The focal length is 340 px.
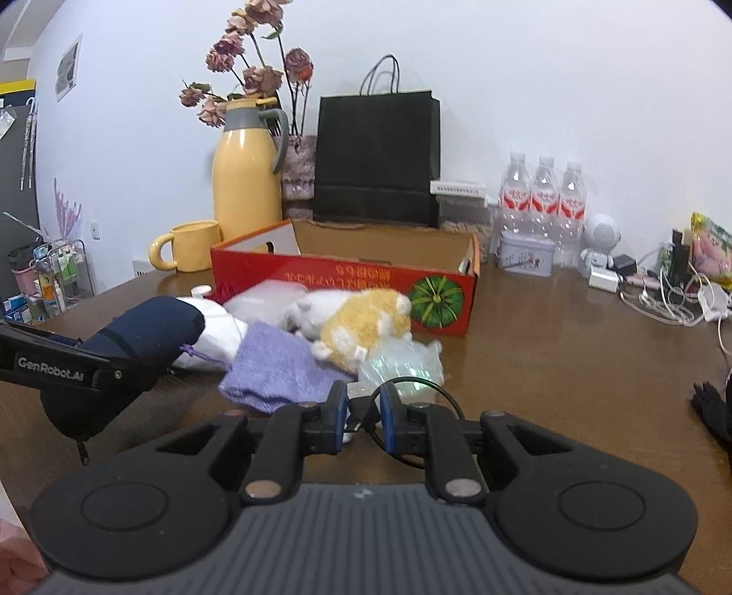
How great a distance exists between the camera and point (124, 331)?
18.5 cm

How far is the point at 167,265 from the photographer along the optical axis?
1.751 feet

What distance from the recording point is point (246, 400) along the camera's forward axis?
0.212 metres

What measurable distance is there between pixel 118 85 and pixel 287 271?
1.414 meters

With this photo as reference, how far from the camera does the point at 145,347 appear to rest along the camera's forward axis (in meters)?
0.187

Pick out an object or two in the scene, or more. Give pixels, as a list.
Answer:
- black cable [412, 389]

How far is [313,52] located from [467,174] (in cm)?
49.6

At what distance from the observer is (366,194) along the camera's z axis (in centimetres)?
66.3

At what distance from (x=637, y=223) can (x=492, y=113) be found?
400mm

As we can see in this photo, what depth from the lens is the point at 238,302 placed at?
32.9 cm

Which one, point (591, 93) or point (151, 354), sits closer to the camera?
point (151, 354)

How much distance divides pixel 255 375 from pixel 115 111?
1505 mm

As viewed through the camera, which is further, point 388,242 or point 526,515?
point 388,242

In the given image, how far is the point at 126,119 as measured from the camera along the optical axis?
96.4 centimetres

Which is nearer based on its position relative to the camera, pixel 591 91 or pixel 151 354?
pixel 151 354

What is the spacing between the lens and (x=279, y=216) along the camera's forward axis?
0.650 m

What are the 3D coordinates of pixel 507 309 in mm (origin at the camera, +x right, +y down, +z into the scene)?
(188, 4, 424)

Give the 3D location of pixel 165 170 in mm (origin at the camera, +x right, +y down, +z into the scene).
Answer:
(-692, -473, 972)
